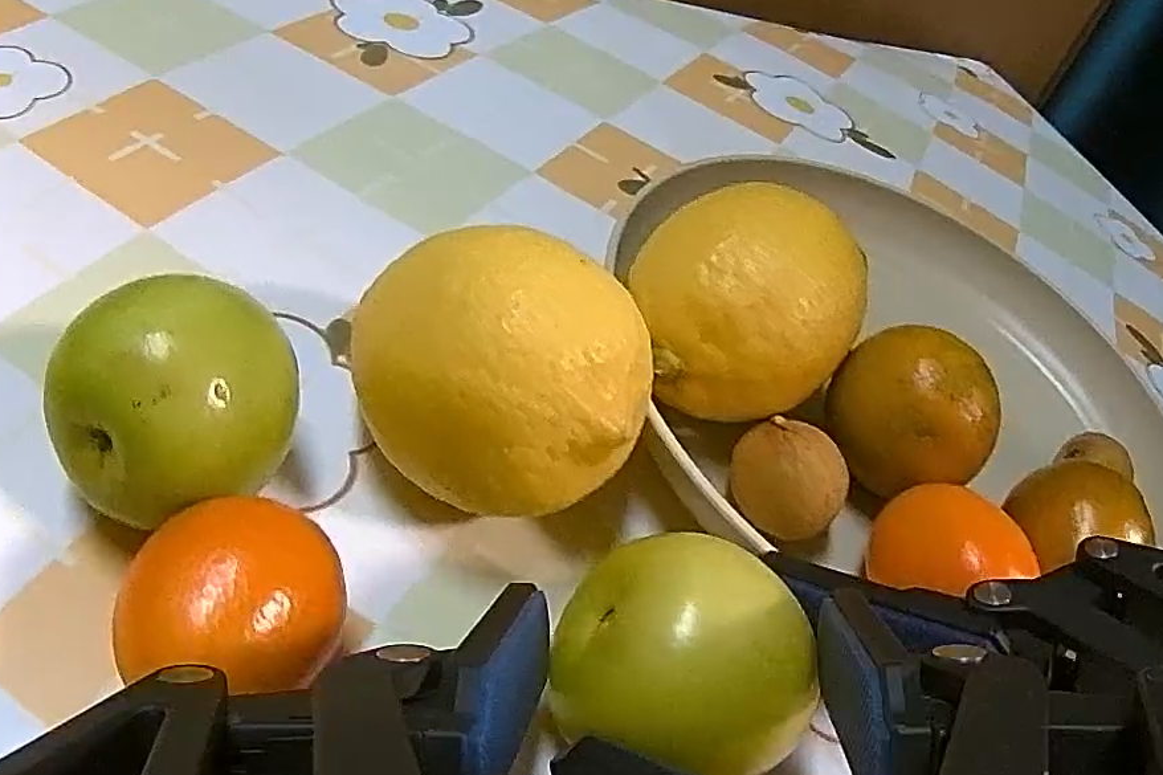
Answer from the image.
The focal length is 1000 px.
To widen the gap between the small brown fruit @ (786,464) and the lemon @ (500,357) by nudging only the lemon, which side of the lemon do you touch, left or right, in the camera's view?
right
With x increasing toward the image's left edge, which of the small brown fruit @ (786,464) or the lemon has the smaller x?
the small brown fruit
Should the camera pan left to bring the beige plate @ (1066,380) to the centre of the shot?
no
